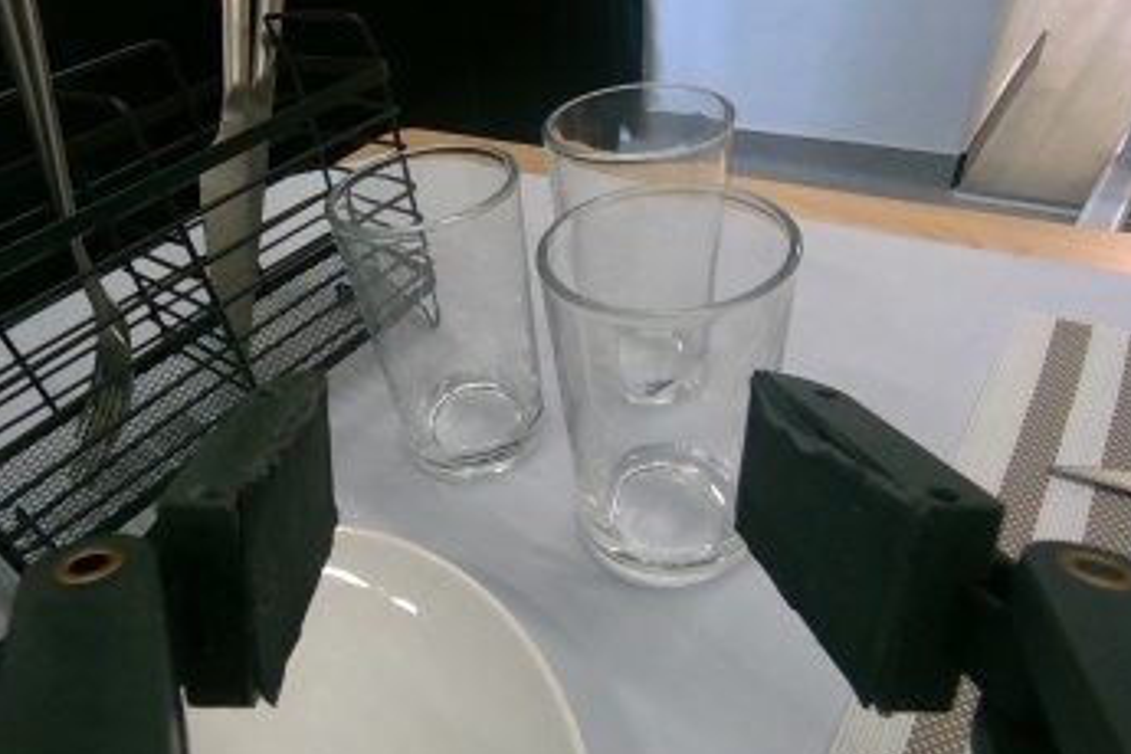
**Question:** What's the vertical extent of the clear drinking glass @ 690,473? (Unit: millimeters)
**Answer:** 109

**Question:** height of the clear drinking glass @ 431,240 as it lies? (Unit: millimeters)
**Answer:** 109

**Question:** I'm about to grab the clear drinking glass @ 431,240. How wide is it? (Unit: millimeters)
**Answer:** 54

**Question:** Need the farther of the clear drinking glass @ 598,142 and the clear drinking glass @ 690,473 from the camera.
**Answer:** clear drinking glass @ 598,142

